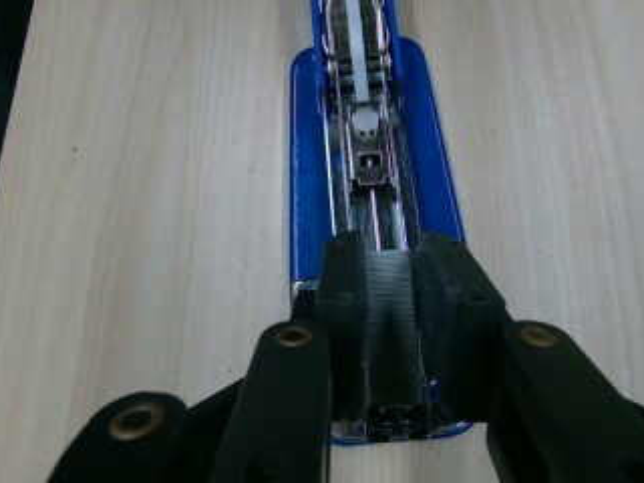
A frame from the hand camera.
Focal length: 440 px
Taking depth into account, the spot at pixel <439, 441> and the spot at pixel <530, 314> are 4.9 cm apart.
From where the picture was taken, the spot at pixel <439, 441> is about 13.1 cm away.
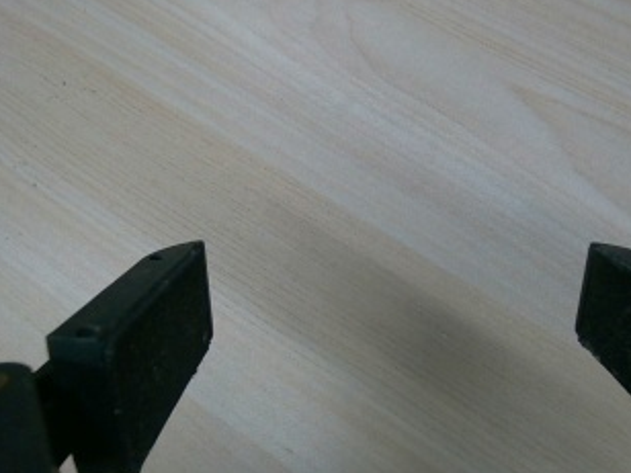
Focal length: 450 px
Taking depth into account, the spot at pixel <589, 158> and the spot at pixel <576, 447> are 9.3 cm apart.
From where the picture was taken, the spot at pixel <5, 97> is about 18.5 cm away.
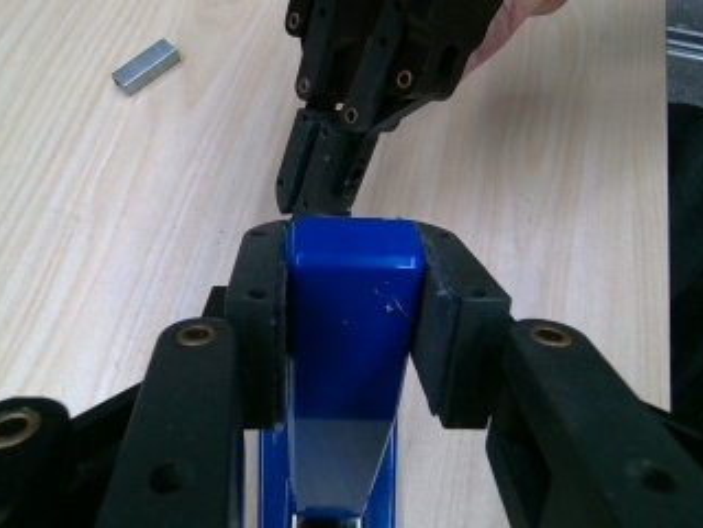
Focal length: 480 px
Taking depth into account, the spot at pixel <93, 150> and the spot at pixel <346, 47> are 14.8 cm apart.
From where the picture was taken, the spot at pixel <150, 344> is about 19.7 cm away.
